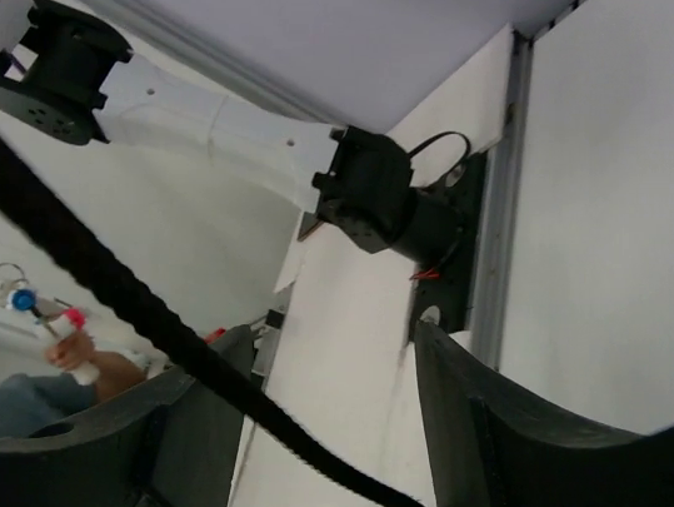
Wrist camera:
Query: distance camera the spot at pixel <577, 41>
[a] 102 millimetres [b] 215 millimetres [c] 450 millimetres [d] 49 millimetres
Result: c
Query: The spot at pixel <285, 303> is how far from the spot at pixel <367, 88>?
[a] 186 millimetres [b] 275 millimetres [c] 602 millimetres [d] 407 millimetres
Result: d
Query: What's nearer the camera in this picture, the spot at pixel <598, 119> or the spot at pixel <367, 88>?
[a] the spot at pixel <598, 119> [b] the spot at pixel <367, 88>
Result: a
